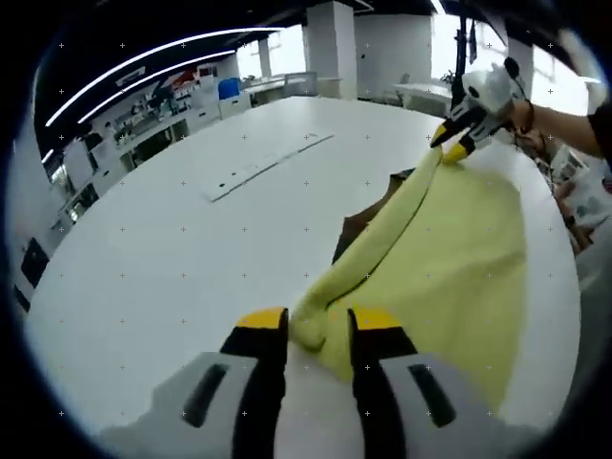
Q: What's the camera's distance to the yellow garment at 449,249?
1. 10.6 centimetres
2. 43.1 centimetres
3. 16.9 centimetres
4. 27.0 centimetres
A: 3
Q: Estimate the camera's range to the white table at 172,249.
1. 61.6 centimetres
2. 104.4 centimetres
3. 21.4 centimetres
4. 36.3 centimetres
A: 3
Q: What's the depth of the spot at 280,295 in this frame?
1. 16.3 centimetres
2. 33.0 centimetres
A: 1
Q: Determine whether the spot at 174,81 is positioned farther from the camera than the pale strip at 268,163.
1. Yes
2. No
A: 1
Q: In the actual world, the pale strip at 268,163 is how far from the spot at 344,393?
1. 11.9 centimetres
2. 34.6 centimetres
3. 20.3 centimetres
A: 2
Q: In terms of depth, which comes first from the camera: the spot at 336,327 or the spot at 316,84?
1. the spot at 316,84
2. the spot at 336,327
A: 2
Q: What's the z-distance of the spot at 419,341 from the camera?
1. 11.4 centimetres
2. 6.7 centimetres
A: 1
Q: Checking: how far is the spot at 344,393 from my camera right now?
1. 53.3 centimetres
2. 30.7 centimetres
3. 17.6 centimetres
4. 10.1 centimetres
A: 4
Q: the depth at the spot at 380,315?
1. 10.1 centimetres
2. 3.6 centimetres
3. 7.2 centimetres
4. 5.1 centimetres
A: 1
